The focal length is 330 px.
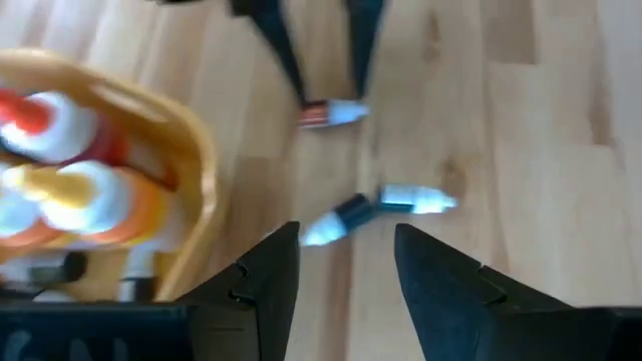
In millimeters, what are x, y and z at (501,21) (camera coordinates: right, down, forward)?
(140, -127, 253)

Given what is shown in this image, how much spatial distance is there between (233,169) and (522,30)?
0.244 meters

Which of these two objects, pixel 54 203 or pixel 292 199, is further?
pixel 292 199

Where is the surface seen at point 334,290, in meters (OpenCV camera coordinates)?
(0.007, 0.067, 0.203)

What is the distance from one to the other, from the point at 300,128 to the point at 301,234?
0.246 ft

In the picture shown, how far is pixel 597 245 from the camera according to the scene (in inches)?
8.10

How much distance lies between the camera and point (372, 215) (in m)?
0.202

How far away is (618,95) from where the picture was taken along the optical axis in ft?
0.763

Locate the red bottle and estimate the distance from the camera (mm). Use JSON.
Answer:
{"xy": [331, 113], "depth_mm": 220}

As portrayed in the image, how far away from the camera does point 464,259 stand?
78 millimetres

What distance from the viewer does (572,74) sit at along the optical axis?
238 millimetres

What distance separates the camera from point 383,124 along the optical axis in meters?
0.232

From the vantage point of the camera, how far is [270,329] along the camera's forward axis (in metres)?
0.067

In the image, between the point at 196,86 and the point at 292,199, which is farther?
the point at 196,86

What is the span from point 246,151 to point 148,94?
0.268 ft

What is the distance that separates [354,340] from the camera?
0.195 metres

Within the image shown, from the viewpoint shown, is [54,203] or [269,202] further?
[269,202]

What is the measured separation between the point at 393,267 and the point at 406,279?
116 millimetres
